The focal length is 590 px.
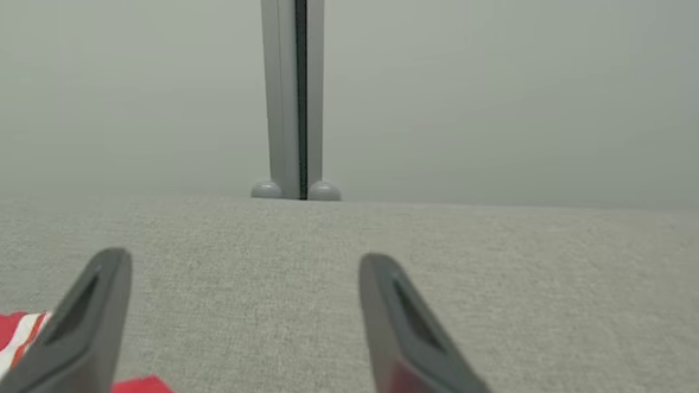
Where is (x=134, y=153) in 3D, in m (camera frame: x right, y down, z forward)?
(-0.267, -0.055, 0.693)

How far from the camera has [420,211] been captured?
1.374 feet

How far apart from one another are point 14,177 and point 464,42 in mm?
582

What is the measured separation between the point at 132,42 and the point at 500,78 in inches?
15.71

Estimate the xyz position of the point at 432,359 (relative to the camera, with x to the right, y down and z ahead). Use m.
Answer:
(0.011, 0.023, 0.083)

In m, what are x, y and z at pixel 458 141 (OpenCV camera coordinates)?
(0.117, -0.059, 0.671)

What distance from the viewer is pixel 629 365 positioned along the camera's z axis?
0.877ft

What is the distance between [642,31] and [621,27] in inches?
0.78

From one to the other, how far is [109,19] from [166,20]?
6.7 cm

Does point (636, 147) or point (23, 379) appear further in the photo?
point (636, 147)

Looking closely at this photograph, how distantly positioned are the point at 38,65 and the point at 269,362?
1.866 ft

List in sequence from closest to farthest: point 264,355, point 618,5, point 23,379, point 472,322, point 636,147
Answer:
point 23,379, point 264,355, point 472,322, point 618,5, point 636,147

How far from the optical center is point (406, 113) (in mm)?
659

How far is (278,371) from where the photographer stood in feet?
0.809

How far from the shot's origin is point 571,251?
0.360 metres

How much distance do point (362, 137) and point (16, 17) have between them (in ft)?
1.386

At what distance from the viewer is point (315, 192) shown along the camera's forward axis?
70.5 cm

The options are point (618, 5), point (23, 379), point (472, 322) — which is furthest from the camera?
point (618, 5)

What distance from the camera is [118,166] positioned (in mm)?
703

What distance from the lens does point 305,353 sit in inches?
10.13

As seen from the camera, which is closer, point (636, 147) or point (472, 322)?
point (472, 322)

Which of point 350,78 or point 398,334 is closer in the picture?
point 398,334

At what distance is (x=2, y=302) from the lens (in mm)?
279
